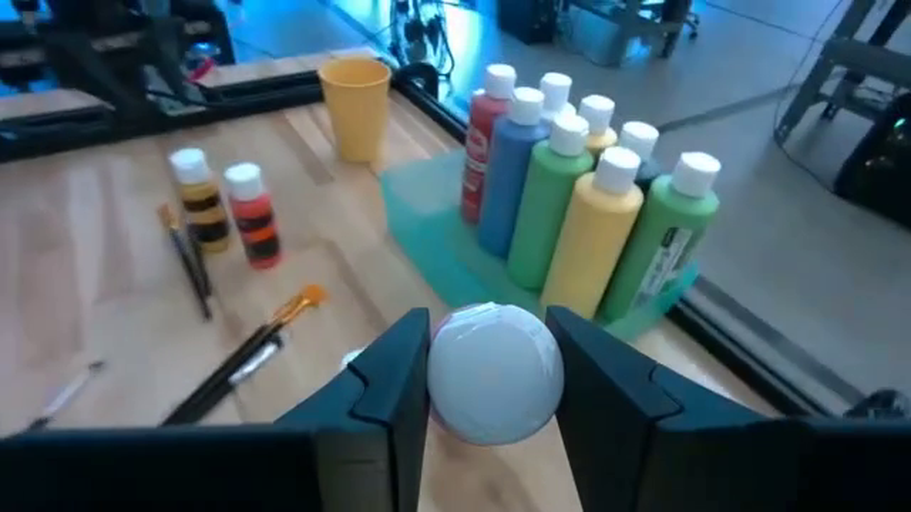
Query: Supposing the image were spun a quarter turn four times, would the yellow bottle seen at [605, 204] lie to the left or right of the small bottle seen at [251, 199]?
Options: left | right
Result: right
Query: If the picture were mirrored vertically, on which side of the yellow bottle seen at [605, 204] would the small bottle seen at [251, 199] show up, right or left?
Options: left | right
Result: left
